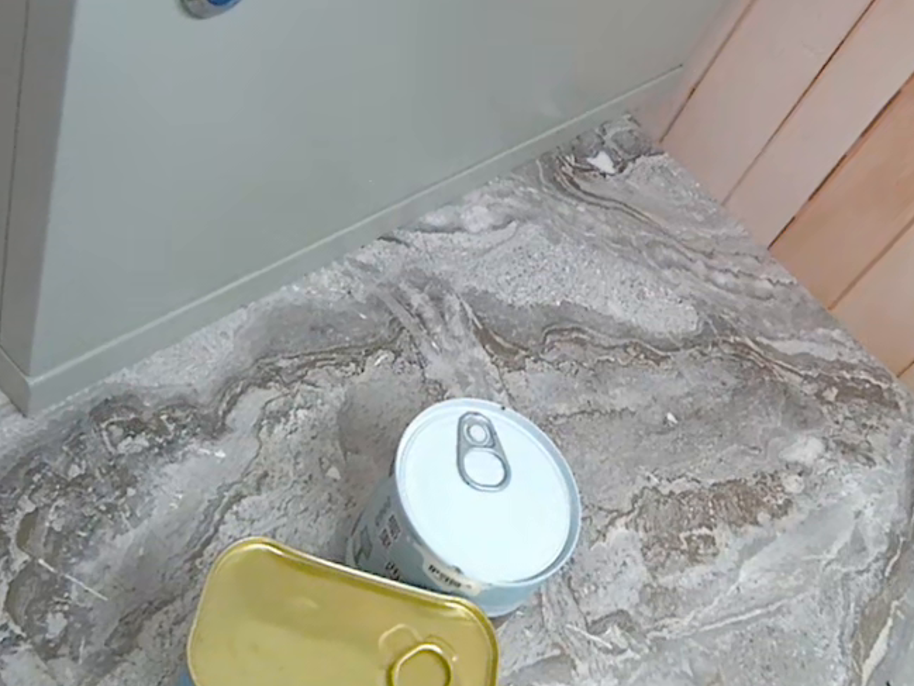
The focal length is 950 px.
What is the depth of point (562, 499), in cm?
37.0
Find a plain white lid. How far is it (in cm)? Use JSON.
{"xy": [497, 534], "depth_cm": 34.6}
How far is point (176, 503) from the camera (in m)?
0.36
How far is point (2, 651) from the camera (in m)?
0.31
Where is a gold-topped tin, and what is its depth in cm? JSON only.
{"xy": [338, 669], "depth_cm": 30.2}
